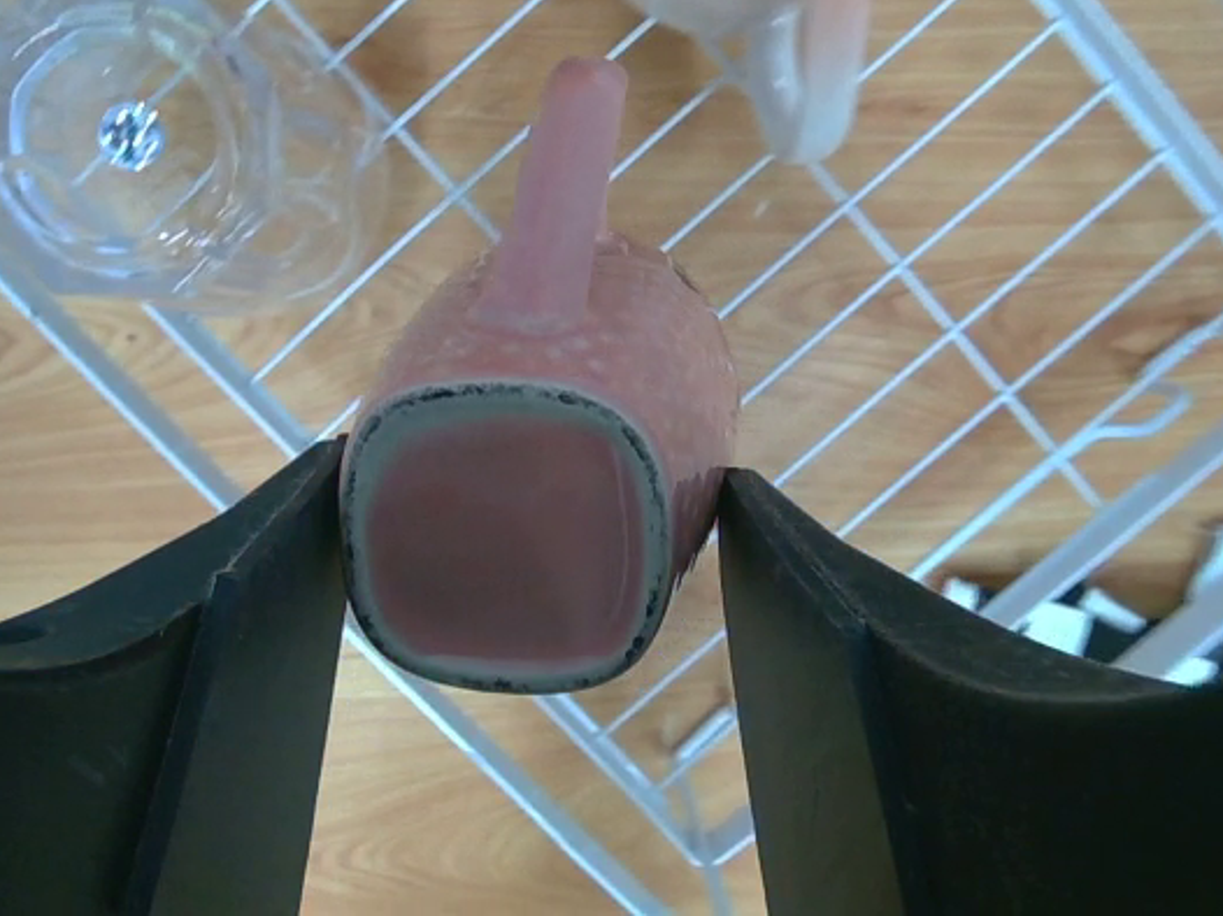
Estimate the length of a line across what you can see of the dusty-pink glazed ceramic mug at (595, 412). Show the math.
True size ≈ 4.9 cm
Endpoints: (417, 316), (720, 480)
Apparent size = √((720 - 417)² + (480 - 316)²) = 345 px
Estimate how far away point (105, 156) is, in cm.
18.1
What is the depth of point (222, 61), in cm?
17.9
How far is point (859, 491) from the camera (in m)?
0.332
